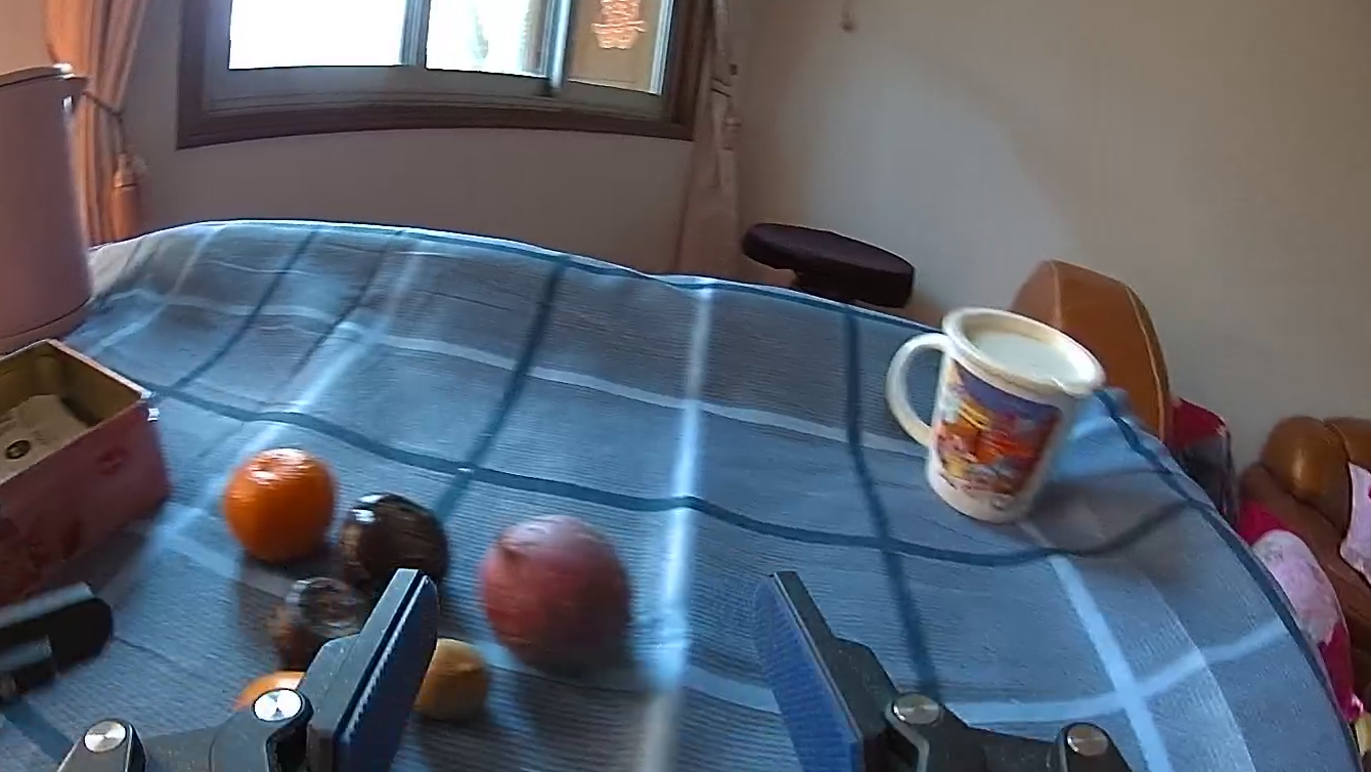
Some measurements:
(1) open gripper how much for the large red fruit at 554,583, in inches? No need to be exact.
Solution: 2 in
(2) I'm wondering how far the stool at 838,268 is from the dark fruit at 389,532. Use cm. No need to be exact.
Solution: 187 cm
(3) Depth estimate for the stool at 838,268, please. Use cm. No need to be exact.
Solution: 181 cm
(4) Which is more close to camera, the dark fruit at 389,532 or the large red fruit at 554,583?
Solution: The large red fruit
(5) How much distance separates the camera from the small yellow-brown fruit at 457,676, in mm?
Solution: 167 mm
